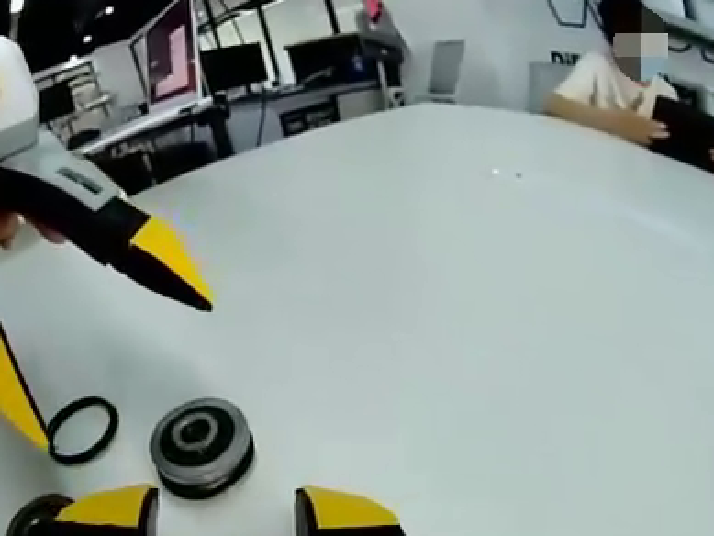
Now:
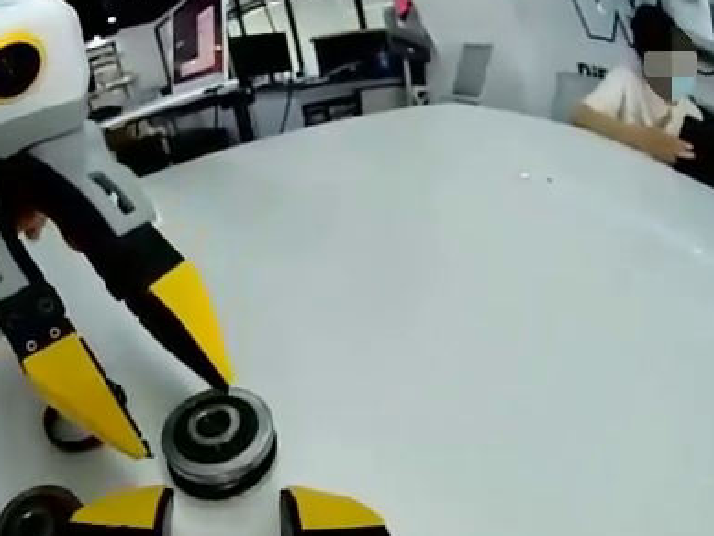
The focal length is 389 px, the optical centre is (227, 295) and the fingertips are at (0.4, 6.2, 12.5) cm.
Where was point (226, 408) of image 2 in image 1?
[205, 416]
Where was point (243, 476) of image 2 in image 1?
[224, 476]
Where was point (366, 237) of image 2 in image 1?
[339, 246]
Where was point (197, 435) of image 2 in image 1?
[181, 442]
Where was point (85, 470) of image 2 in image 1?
[82, 479]
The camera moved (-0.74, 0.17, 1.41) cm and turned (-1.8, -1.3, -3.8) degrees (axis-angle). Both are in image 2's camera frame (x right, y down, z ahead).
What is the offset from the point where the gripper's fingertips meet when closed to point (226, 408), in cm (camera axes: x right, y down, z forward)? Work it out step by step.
In image 1: (205, 416)
Lens distortion: too large to triangulate
Depth by eye ≈ 13.8 cm
Right of the camera = (x - centre x) · depth / focal length = (226 - 227) · 13.8 / 389 = 0.0 cm
Down from the camera = (y - centre y) · depth / focal length = (408 - 295) · 13.8 / 389 = 4.0 cm
From the fingertips = (right, down, depth) - fingertips = (0.0, 4.0, 13.8) - (0.4, 6.2, 12.5) = (-0.4, -2.2, 1.3) cm
Between the fingers? no
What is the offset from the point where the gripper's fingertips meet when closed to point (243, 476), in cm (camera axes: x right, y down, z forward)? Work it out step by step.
In image 1: (224, 476)
Lens distortion: too large to triangulate
Depth by eye ≈ 12.2 cm
Right of the camera ≈ 0.6 cm
Down from the camera ≈ 6.1 cm
From the fingertips = (right, down, depth) - fingertips = (0.6, 6.1, 12.2) - (0.4, 6.2, 12.5) = (0.2, -0.1, -0.3) cm
Between the fingers? yes
